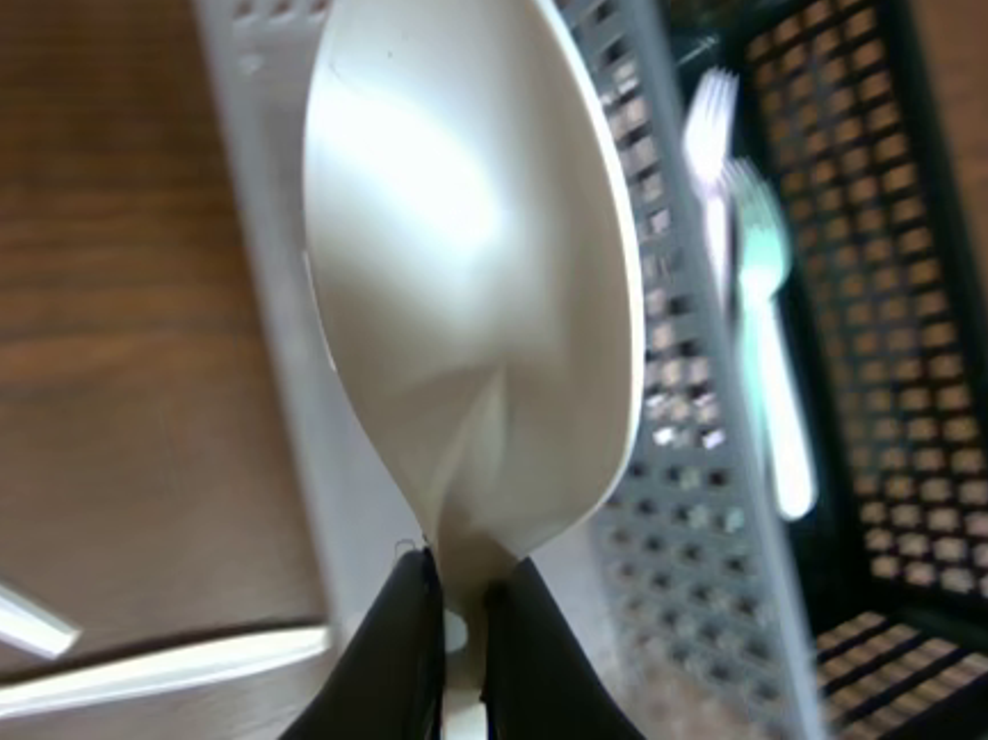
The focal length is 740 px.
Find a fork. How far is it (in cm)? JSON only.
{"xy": [763, 270], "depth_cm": 31.6}
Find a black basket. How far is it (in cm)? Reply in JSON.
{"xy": [925, 556], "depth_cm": 29.8}
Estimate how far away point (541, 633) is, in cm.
6.9
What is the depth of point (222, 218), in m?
0.257
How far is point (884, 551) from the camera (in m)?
0.314
